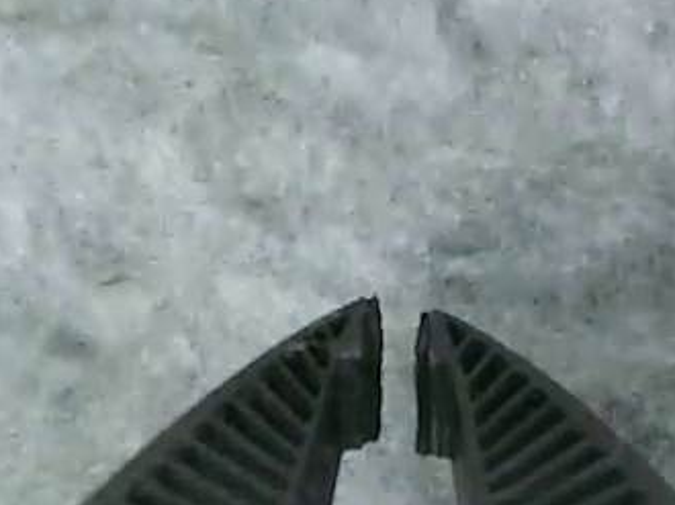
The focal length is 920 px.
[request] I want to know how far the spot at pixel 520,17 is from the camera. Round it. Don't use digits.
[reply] fourteen centimetres
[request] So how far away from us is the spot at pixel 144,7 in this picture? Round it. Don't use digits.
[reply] fifteen centimetres
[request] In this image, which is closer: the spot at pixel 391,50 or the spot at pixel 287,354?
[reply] the spot at pixel 287,354
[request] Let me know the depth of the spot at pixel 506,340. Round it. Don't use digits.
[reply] fourteen centimetres
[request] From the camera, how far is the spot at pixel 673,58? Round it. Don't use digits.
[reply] fourteen centimetres
